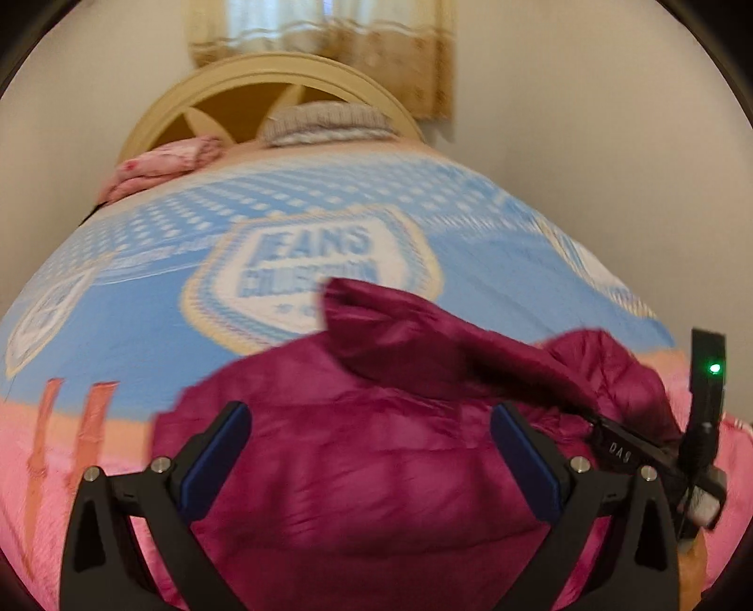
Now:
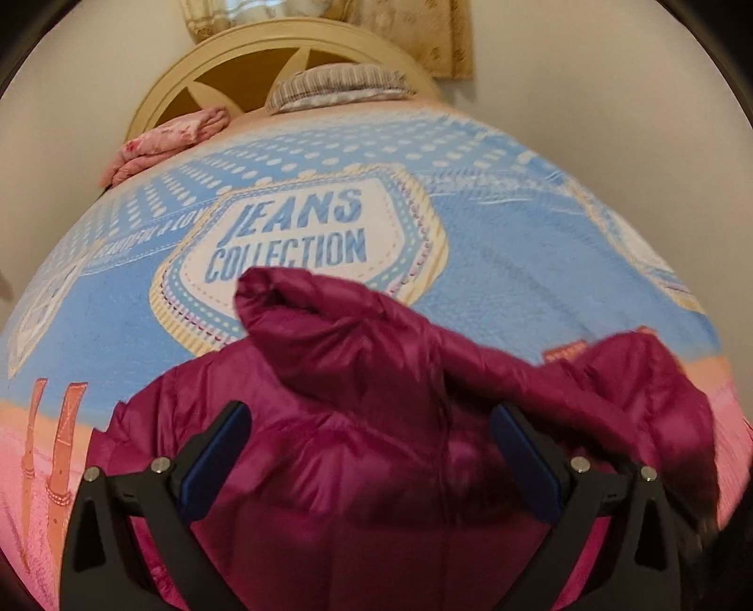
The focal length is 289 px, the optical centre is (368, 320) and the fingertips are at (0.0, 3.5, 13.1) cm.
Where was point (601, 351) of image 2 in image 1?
[560, 342]
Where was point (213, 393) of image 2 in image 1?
[285, 376]
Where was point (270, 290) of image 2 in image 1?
[344, 294]
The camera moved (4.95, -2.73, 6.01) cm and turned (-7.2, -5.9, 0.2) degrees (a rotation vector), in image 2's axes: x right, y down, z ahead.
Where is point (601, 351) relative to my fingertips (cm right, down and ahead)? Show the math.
Match in image 1: (560, 342)
Lens distortion: large, but it mostly cancels out here
Corrected for the turn = (560, 342) rotated by (7.2, 5.9, -0.2) degrees = (606, 305)
Parallax in y = 305 - 351 = -46 px
Pixels from centre = 305 - 320 = -15 px
Depth = (focal length * move down - pixels from centre * move ahead) / parallax = (289 * (-2.73) - (-15) * 6.01) / (-46) = (-788.97 - (-90.15)) / (-46) = -698.82 / (-46) = 15.2 cm
Right of the camera ~ 16.3 cm
Down from the camera ~ 2.2 cm
From the fingertips = (right, down, depth) - fingertips = (16.3, 2.2, 15.2) - (0.0, 3.5, 13.1) = (16.3, -1.3, 2.1) cm
Between the fingers? no
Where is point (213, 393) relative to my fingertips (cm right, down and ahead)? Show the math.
Match in image 1: (285, 376)
Lens distortion: too large to triangulate
Estimated depth ~ 15.3 cm
Right of the camera ~ -9.4 cm
Down from the camera ~ 4.4 cm
From the fingertips = (right, down, depth) - fingertips = (-9.4, 4.4, 15.3) - (0.0, 3.5, 13.1) = (-9.4, 0.9, 2.2) cm
Between the fingers? no
